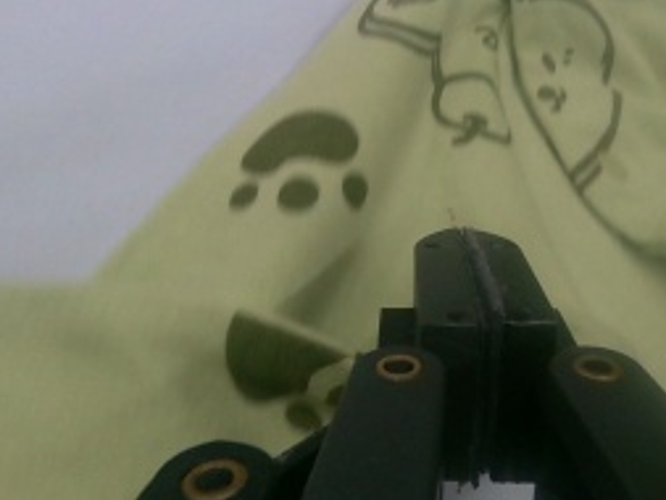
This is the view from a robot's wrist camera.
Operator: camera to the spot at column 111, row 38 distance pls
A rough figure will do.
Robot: 14 cm
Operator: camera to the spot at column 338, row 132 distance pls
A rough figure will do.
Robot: 13 cm
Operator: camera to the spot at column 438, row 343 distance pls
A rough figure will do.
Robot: 8 cm
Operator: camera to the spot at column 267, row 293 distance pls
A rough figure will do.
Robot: 9 cm
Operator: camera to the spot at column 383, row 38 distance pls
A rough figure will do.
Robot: 15 cm
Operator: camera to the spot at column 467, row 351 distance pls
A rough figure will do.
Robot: 8 cm
